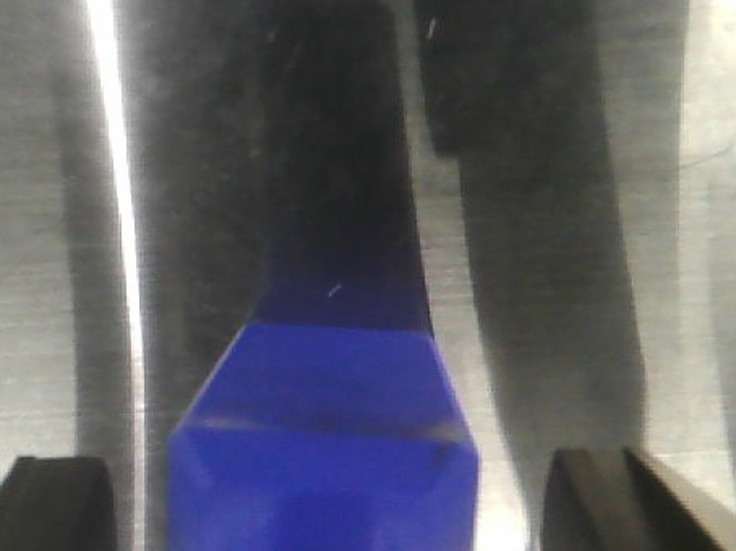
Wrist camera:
**Guess how far point [488, 499] is from the lens. [centimeters]**
18.6

**Need depth of point [271, 39] from the camera. [centimeters]**
17.3

**Given point [509, 370] and point [316, 394], return the one closer to the camera.**
point [316, 394]

**dist point [488, 499] to point [265, 279]? [centimeters]**
7.2

